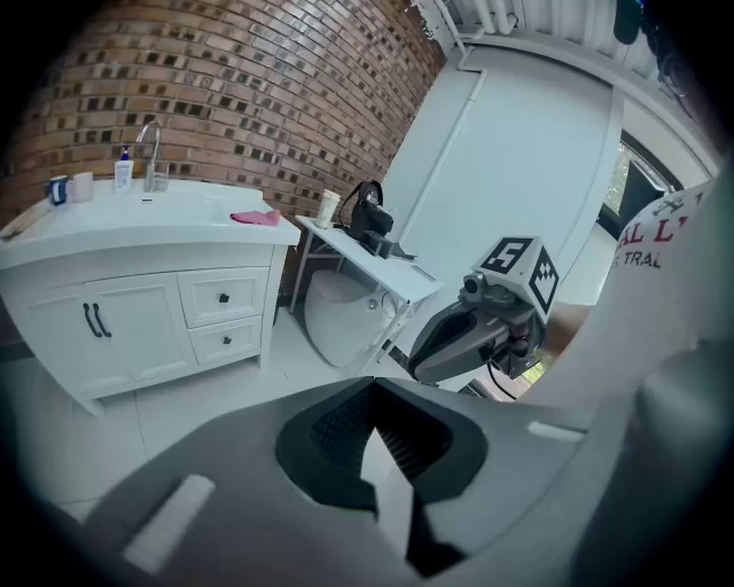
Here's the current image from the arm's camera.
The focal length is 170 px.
Operator: distance the spot at (301, 378) and the spot at (468, 286)
(Unit: inches)
Robot: Approx. 39.6 inches
Operator: Let me know how far beyond the spot at (496, 265) the spot at (444, 219) sits along the viewing direction. (Unit: inches)
Robot: Approx. 43.2 inches
Operator: How do the spot at (270, 159) and the spot at (429, 266) compare, which is closer to the camera?
Robot: The spot at (270, 159)
Operator: I'd like to know the distance between the spot at (444, 219) and the spot at (449, 370). (Unit: inches)
Robot: Approx. 55.1 inches
